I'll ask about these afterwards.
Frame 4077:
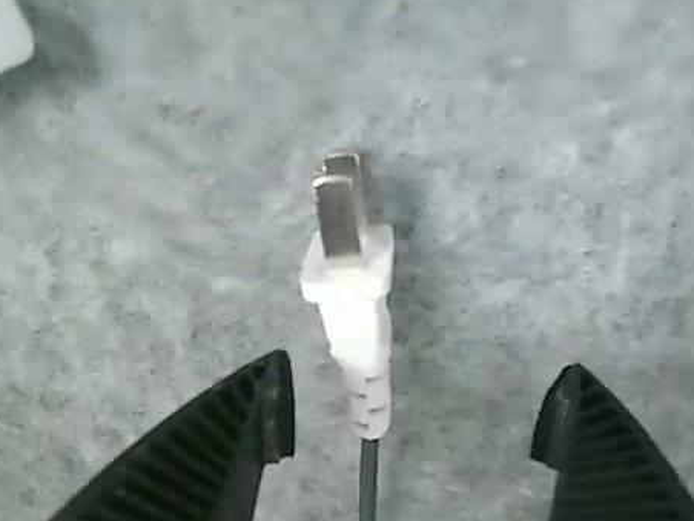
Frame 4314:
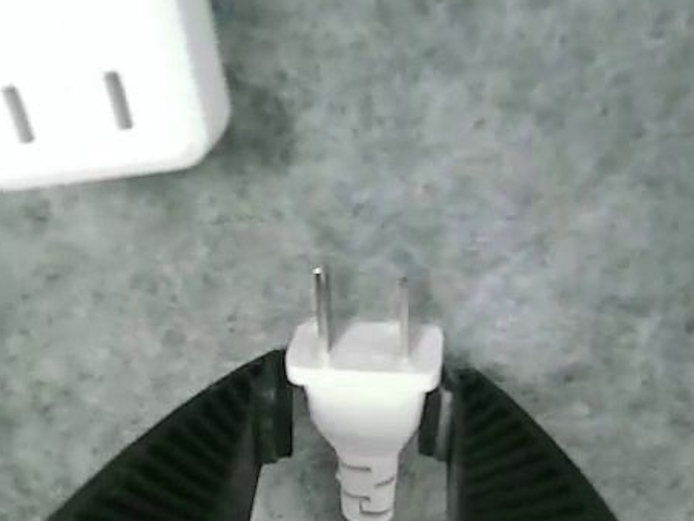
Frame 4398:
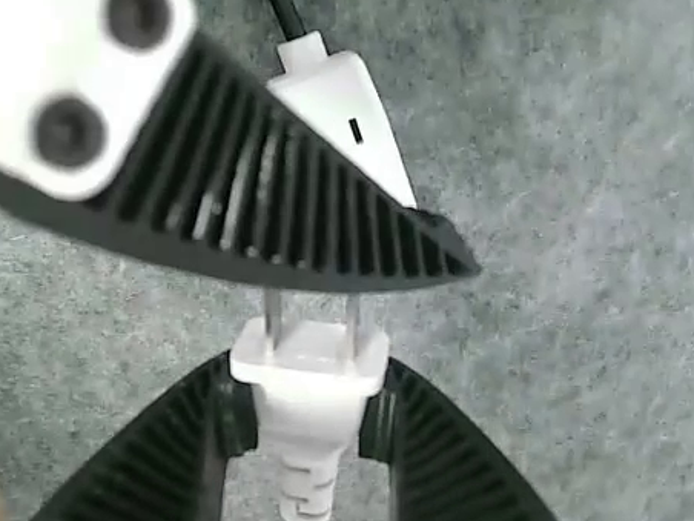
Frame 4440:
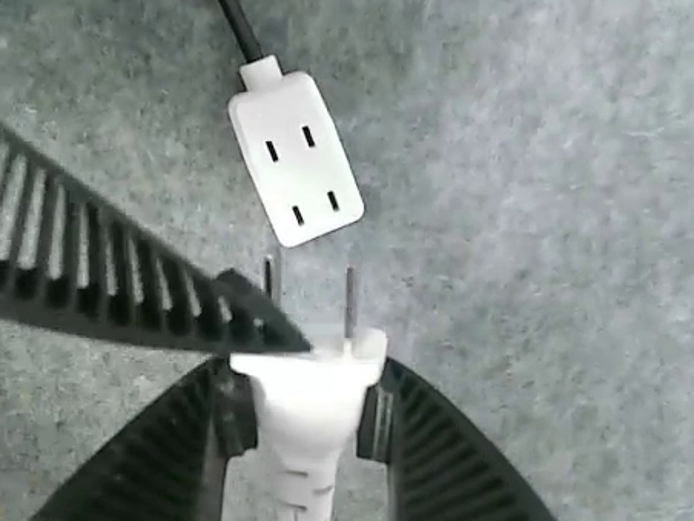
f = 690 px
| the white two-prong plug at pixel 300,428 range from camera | 0.114 m |
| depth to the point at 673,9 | 0.234 m |
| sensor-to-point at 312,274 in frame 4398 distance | 0.088 m |
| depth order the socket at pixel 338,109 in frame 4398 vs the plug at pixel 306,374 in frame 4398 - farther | the socket |
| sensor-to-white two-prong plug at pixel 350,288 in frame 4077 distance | 0.112 m |
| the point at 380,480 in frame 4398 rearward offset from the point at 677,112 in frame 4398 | 0.045 m |
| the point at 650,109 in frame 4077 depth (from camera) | 0.108 m |
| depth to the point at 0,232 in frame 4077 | 0.138 m |
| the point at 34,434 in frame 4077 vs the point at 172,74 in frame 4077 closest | the point at 172,74 in frame 4077 |
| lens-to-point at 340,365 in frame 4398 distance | 0.114 m |
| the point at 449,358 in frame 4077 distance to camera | 0.136 m |
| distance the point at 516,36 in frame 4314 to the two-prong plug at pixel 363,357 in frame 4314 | 0.053 m |
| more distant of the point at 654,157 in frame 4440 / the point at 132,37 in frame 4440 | the point at 654,157 in frame 4440 |
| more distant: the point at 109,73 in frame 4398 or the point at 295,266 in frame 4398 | the point at 295,266 in frame 4398 |
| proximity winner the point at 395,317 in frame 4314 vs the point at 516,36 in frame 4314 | the point at 516,36 in frame 4314 |
